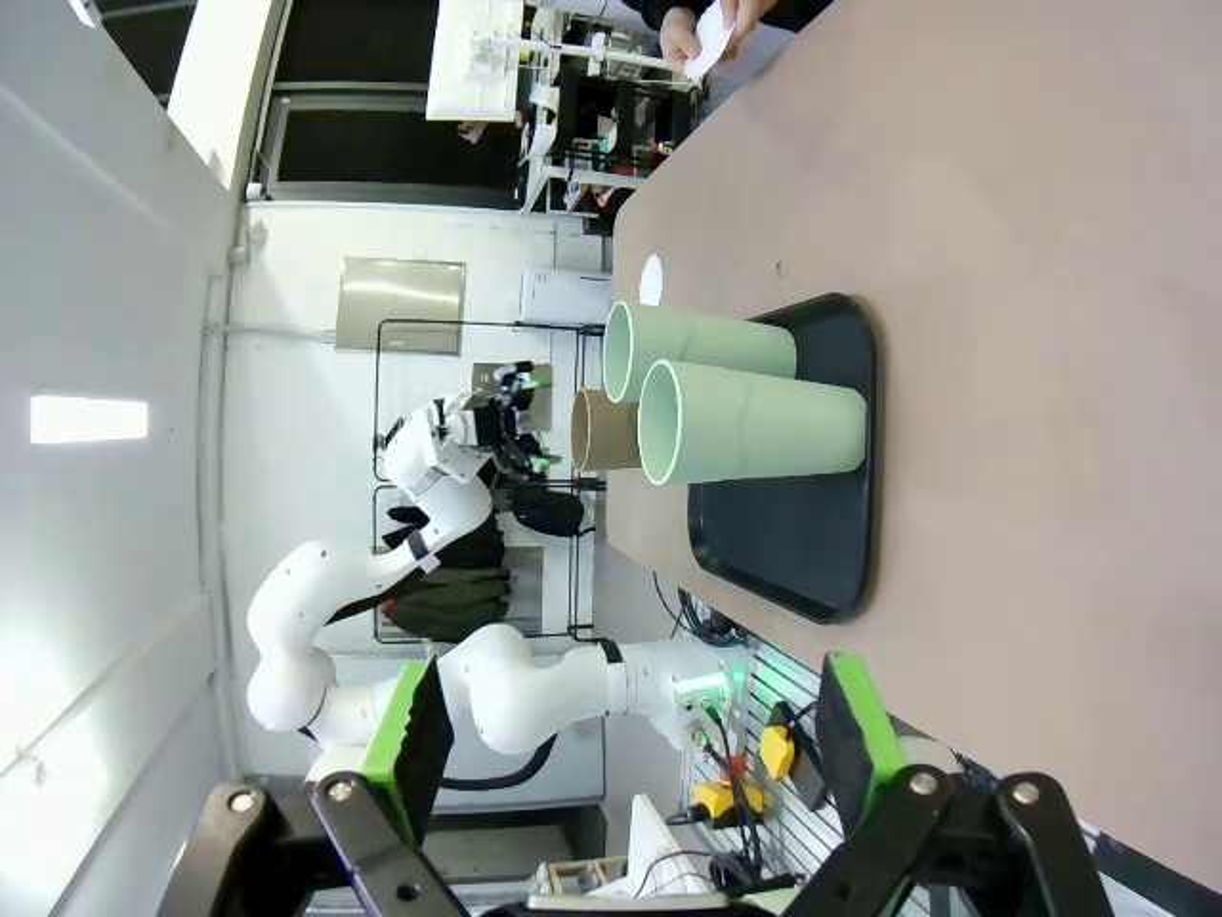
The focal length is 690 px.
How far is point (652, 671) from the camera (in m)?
1.01
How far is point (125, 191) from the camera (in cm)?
218.5
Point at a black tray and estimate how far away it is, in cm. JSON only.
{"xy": [791, 539], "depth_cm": 60.5}
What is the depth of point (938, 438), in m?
0.42
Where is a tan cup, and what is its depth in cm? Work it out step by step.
Location: (604, 425)
Opposite edges: (602, 393), (606, 469)
Size in pixels = √((606 − 602)² + (469 − 393)²) = 76 px
True size ≈ 7.5 cm
Distance from the camera = focal length × true size ÷ size in pixels = 690 × 7.5 ÷ 76 = 68.1 cm
